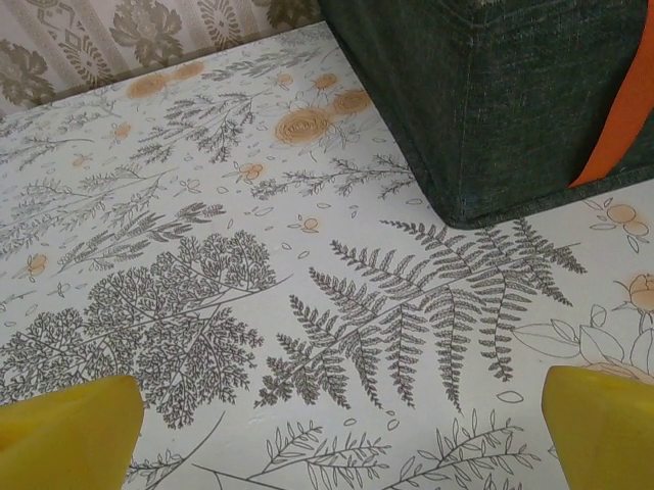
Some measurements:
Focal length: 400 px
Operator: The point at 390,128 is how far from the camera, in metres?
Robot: It's roughly 0.261 metres from the lens.
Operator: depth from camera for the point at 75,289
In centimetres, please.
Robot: I'd say 22.9 centimetres.
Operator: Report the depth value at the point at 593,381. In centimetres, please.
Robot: It's roughly 7.9 centimetres from the lens.
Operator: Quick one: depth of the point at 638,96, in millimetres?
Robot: It's about 156 millimetres away.
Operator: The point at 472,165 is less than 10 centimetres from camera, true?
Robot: No
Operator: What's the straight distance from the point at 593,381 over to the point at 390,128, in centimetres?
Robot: Looks like 21.0 centimetres.
